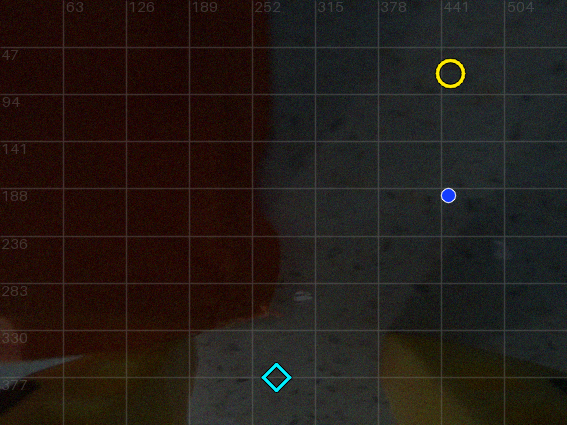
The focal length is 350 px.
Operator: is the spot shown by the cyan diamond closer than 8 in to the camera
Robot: Yes.
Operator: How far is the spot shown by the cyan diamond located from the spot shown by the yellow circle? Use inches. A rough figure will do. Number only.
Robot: 4
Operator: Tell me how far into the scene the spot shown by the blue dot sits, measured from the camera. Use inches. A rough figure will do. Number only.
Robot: 3
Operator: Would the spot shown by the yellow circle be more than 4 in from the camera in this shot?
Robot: No.
